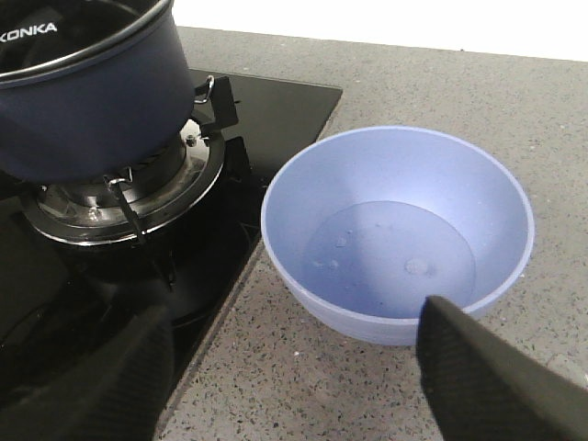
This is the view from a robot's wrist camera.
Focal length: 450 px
Prompt: Depth to the spot at pixel (45,370), please. In inches, please.
Response: 11.1 in.

Prompt: If I'm looking through this camera, how far away is the spot at pixel (231,128) (inches)?
Response: 17.2 in.

Prompt: Need depth of the spot at pixel (225,390) from the camera. In inches, please.
Response: 10.5 in.

Prompt: how far is it the spot at pixel (45,370) to the spot at pixel (225,390)
In inches, please.
Response: 4.5 in.

Prompt: quick q: the spot at pixel (106,196) farther from cam than the spot at pixel (559,281)? Yes or no?
Response: Yes.

Prompt: At what distance from the camera does the spot at pixel (362,92) appear (inches)?
Response: 18.1 in.

Prompt: Where along the depth axis is the spot at pixel (10,191), counting from the camera (inches)?
Response: 16.0 in.

